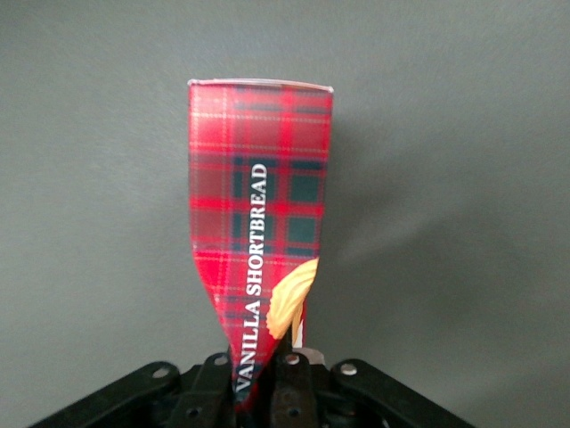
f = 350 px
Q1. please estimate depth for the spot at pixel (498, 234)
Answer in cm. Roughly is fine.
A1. 22

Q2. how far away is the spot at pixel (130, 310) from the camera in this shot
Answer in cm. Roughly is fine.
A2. 24

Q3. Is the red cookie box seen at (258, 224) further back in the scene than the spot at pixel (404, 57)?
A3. No.

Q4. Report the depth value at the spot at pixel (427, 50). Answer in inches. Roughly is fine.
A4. 8

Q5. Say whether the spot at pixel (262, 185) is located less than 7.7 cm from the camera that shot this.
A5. No.

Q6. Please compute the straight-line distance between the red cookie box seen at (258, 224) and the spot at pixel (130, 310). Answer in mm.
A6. 187

